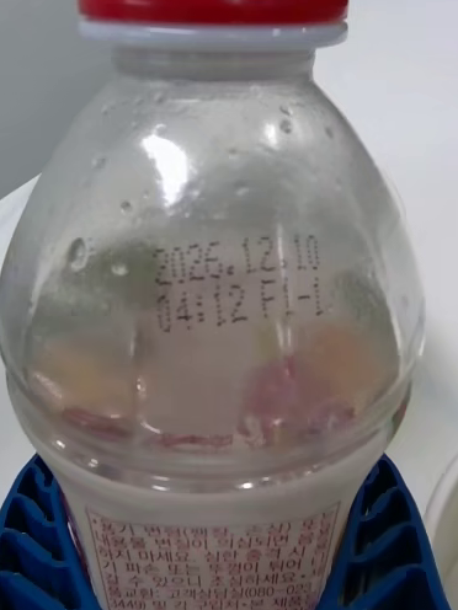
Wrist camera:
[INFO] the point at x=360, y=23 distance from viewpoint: 84.7 cm
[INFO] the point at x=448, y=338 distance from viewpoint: 50.5 cm
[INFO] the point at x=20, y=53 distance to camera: 143.2 cm
